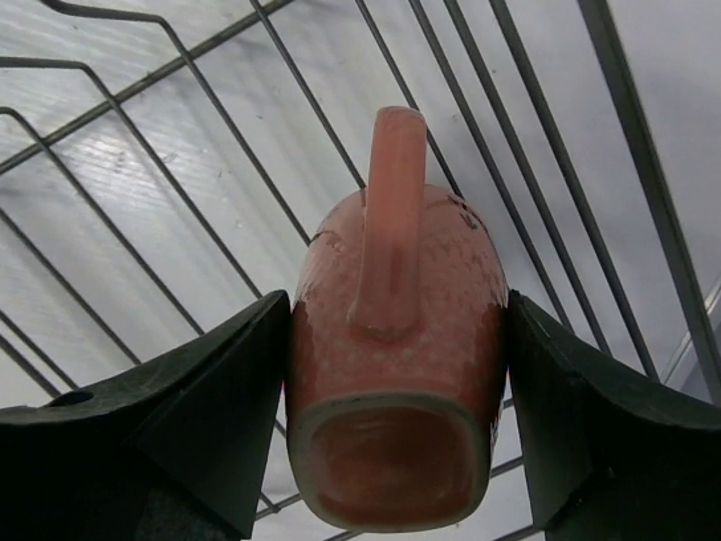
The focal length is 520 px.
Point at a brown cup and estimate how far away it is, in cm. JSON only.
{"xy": [395, 382], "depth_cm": 10.1}
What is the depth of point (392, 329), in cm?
10.5
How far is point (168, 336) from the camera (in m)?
0.239
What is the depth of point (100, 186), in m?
0.211
